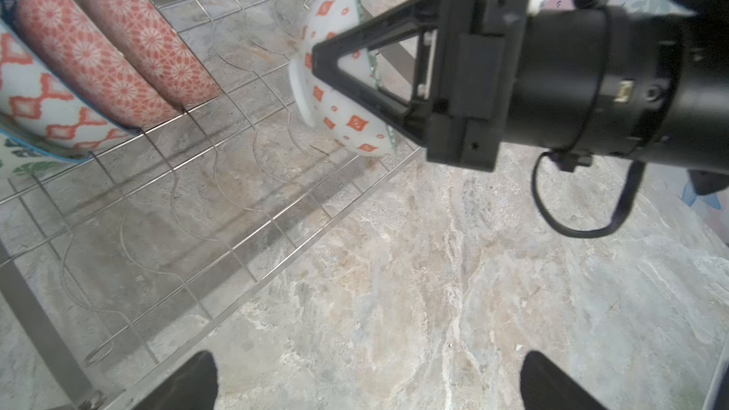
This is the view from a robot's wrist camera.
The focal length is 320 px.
Prompt: Figure out whether the blue-triangle bowl at (15,76) lies left or right of the hand. Return JSON.
Response: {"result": "left"}

Prompt: How much approach distance remains between the fingertips and the blue-triangle bowl at (15,76)? In cm, please. No need to be exact. Return JSON.
Response: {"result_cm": 13}

